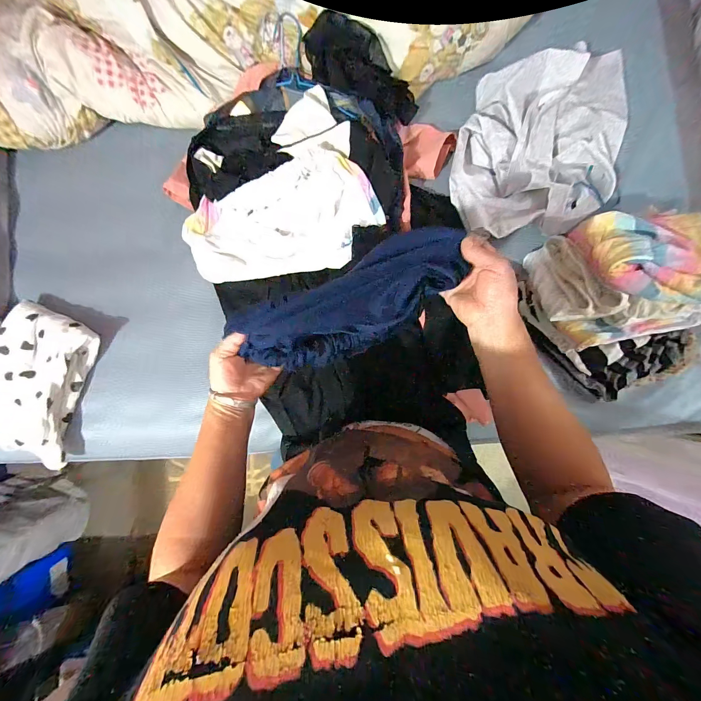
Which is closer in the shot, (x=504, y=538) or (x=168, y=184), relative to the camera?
(x=504, y=538)

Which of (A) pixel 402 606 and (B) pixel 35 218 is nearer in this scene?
(A) pixel 402 606

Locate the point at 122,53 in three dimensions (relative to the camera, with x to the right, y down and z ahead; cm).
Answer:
(-46.6, -60.8, 63.4)

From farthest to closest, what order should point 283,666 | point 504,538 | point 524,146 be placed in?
point 524,146 → point 504,538 → point 283,666

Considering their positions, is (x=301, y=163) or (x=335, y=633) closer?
(x=335, y=633)

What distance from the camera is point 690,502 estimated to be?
1.475 feet

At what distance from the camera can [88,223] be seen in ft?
2.483

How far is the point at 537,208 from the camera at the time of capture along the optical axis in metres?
0.664

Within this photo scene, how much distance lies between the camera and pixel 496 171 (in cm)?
68.1

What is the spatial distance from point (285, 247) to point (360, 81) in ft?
1.194

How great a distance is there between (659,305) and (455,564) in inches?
25.19

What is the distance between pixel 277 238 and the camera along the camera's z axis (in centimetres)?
66.1

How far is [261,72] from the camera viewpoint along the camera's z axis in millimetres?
634

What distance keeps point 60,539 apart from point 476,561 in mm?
1347

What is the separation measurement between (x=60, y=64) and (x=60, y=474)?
1.171m

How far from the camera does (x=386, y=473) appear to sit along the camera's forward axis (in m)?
0.241

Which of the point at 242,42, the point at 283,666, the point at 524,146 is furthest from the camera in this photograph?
the point at 524,146

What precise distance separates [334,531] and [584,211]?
2.795 ft

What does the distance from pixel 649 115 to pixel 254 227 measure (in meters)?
0.902

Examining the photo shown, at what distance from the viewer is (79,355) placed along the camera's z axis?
0.651 metres

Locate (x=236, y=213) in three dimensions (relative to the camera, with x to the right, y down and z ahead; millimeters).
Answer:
(-248, -298, 674)

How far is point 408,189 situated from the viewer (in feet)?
2.219

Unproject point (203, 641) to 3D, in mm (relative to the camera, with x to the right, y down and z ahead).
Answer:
(-73, 145, 154)
